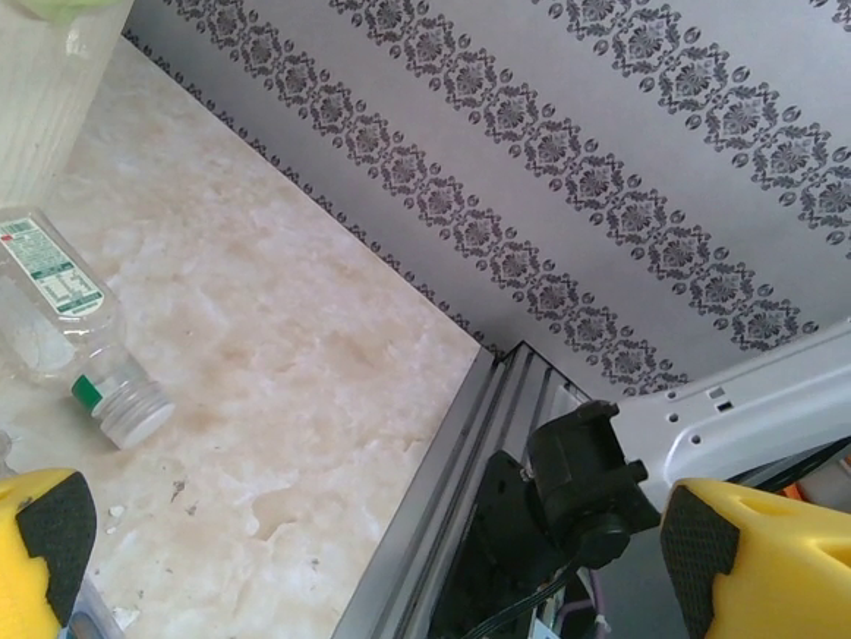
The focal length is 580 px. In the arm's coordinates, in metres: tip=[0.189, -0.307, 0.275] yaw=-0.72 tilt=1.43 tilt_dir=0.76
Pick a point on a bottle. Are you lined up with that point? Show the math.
Bottle: pixel (12, 271)
Where the gripper would land, going straight down: below the picture
Offset right in the picture ≈ -0.122 m
Offset up in the picture ≈ 0.215 m
Picture right, in the arm's axes = (cos(yaw), sin(yaw)) = (cos(-0.72), sin(-0.72)) = (0.752, -0.659)
Picture up, in the arm's axes = (-sin(yaw), cos(yaw)) = (0.659, 0.752)
Move = offset right × picture right + offset up × picture up = -0.122 × (0.752, -0.659) + 0.215 × (0.659, 0.752) = (0.050, 0.242) m
New position = tip + move = (0.189, -0.307) + (0.050, 0.242) = (0.239, -0.065) m
Distance to move = √(0.050² + 0.242²) = 0.247 m
Lined up (within 0.02 m)? 0.247 ≥ 0.02, so no
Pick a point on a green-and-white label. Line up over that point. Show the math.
Green-and-white label: pixel (65, 286)
Where the gripper would land, going straight down: below the picture
Offset right in the picture ≈ -0.094 m
Offset up in the picture ≈ 0.216 m
Picture right, in the arm's axes = (cos(yaw), sin(yaw)) = (cos(-0.72), sin(-0.72)) = (0.752, -0.659)
Picture up, in the arm's axes = (-sin(yaw), cos(yaw)) = (0.659, 0.752)
Move = offset right × picture right + offset up × picture up = -0.094 × (0.752, -0.659) + 0.216 × (0.659, 0.752) = (0.072, 0.224) m
New position = tip + move = (0.189, -0.307) + (0.072, 0.224) = (0.261, -0.083) m
Distance to move = √(0.072² + 0.224²) = 0.235 m
Lined up before the move (within 0.02 m)? 0.235 ≥ 0.02, so no
